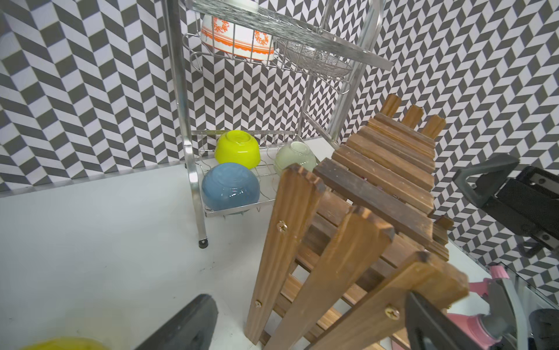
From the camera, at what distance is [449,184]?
0.601m

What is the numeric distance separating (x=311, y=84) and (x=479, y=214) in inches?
24.21

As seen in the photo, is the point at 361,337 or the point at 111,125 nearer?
the point at 361,337

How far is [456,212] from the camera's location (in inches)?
23.78

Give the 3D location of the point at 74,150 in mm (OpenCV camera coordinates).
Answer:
(-429, -63, 382)

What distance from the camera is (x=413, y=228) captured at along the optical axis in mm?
151

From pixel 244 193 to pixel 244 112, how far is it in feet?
0.946

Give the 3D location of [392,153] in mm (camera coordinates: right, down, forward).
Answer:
(121, -36, 239)

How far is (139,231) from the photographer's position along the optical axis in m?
0.363

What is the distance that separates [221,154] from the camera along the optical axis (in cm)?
46.9

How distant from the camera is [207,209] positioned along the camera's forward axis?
1.227ft

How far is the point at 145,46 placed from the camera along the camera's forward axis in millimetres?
358

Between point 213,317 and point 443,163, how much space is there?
2.354 feet

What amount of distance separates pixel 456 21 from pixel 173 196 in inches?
31.49

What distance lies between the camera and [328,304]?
14.3cm

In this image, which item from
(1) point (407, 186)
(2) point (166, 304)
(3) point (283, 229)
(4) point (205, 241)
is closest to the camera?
(3) point (283, 229)

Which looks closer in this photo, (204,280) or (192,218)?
(204,280)

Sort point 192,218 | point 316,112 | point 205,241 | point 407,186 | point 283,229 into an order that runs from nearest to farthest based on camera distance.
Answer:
point 283,229, point 407,186, point 205,241, point 192,218, point 316,112

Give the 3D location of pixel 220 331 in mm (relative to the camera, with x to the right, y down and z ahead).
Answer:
(-109, 203, 290)

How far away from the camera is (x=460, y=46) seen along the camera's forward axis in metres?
0.502

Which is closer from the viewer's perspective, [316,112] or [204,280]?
[204,280]

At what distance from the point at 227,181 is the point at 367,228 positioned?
31.9 centimetres

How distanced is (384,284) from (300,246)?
56mm
